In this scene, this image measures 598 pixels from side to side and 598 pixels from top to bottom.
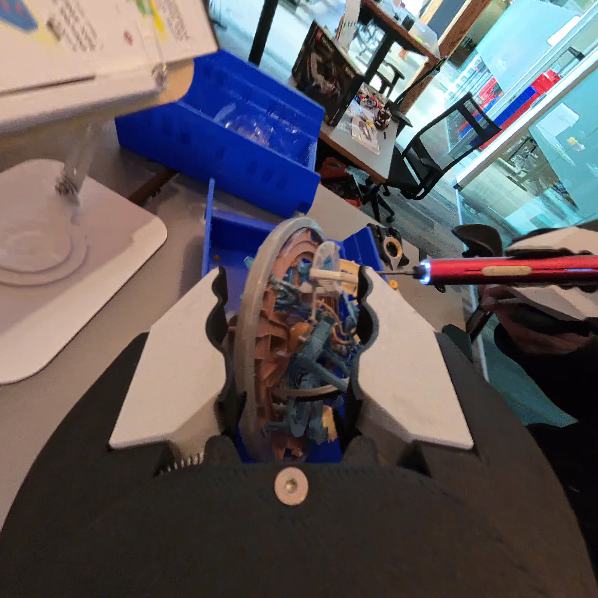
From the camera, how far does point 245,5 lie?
11.883 feet

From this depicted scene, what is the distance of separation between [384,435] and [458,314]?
577mm

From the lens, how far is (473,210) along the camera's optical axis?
12.336ft

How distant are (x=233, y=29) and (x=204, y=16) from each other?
406.3 cm

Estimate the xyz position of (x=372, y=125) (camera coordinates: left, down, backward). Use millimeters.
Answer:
(-475, -1133, -1781)

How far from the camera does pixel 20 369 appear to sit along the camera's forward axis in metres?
0.22

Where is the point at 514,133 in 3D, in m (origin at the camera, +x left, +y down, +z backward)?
(-2.499, -1.928, -3.217)

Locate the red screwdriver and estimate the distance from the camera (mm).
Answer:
(518,270), 195 mm

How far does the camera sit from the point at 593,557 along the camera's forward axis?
255 mm

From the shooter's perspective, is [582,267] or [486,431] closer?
[486,431]

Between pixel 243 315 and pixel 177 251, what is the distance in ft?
0.75

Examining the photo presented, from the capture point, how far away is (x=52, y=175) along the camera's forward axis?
30.7 centimetres

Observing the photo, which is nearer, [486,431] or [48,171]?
[486,431]

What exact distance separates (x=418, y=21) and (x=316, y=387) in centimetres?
369.3

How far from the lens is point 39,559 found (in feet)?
0.14

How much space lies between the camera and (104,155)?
35.6 cm

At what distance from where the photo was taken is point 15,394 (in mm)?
214

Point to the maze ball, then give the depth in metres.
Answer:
(295,341), 0.188 metres
